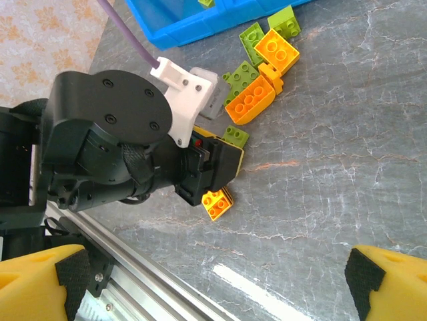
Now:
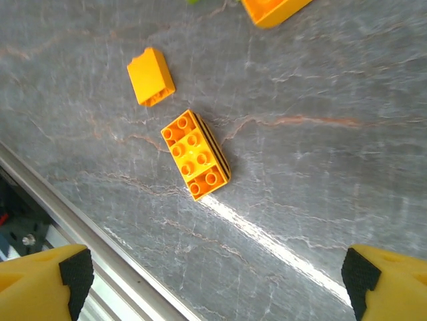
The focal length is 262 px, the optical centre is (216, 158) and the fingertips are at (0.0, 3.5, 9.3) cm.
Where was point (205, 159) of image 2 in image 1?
[217, 194]
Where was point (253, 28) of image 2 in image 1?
[235, 124]
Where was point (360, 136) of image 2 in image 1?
[299, 169]
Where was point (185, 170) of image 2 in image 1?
[206, 202]
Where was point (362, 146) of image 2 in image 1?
[301, 174]
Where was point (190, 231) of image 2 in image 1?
[212, 246]
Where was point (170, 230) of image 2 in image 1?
[199, 248]
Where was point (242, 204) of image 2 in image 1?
[242, 221]
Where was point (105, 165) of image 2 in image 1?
[155, 213]
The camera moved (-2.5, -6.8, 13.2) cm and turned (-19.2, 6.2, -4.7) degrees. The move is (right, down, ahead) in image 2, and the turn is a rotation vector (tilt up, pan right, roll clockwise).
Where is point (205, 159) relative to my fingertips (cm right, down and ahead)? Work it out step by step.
In image 1: (217, 194)
Lens distortion: small
With the camera's turn undone = (217, 194) rotated by (19.2, -6.2, 4.7) degrees = (189, 104)
Parallax in y = 104 - 159 = -55 px
Pixels from centre = 104 - 158 = -54 px
Depth = (focal length * move down - pixels from centre * move ahead) / parallax = (262 * (-6.8) - (-54) * 13.2) / (-55) = (-1781.6 - (-712.8)) / (-55) = -1068.8 / (-55) = 19.4 cm
Right of the camera = (x - centre x) * depth / focal length = (205 - 216) * 19.4 / 262 = -0.8 cm
Down from the camera = (y - centre y) * depth / focal length = (159 - 158) * 19.4 / 262 = 0.1 cm
Offset = (right, down, depth) - fingertips = (-0.8, 0.1, 19.4) - (0.0, 3.5, 9.3) = (-0.8, -3.4, 10.1) cm
If I closed now, would that point be between the fingertips? no
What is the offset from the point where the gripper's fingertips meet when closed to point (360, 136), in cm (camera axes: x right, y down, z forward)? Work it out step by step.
In image 1: (299, 169)
Lens distortion: small
With the camera's turn undone = (299, 169) rotated by (19.2, -6.2, 4.7) degrees = (274, 86)
Parallax in x = 274 - 360 = -86 px
Pixels from centre = 274 - 216 = 58 px
Depth = (focal length * move right - pixels from centre * move ahead) / parallax = (262 * (-2.5) - 58 * 13.2) / (-86) = (-655 - 765.6) / (-86) = -1420.6 / (-86) = 16.5 cm
Right of the camera = (x - centre x) * depth / focal length = (360 - 216) * 16.5 / 262 = 9.1 cm
Down from the camera = (y - centre y) * depth / focal length = (136 - 158) * 16.5 / 262 = -1.4 cm
Offset = (right, down, depth) - fingertips = (9.1, -1.4, 16.5) - (0.0, 3.5, 9.3) = (9.1, -4.9, 7.2) cm
If I closed now, would that point be between the fingertips? no
